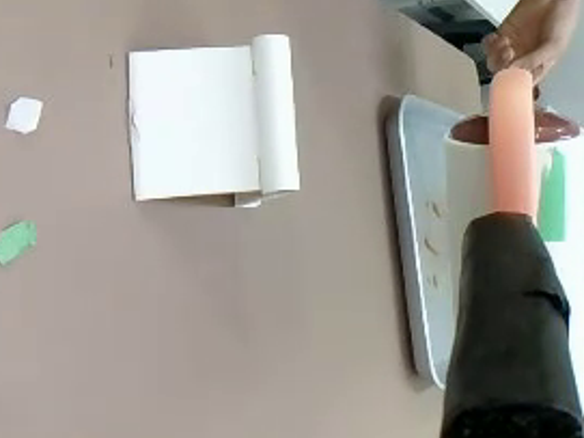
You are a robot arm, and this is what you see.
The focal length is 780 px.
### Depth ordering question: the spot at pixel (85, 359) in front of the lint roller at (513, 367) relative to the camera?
no

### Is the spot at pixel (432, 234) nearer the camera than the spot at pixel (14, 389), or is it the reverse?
the spot at pixel (14, 389)

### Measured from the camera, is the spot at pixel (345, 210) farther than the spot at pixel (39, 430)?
yes

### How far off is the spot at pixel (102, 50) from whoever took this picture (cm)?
about 51.3 cm

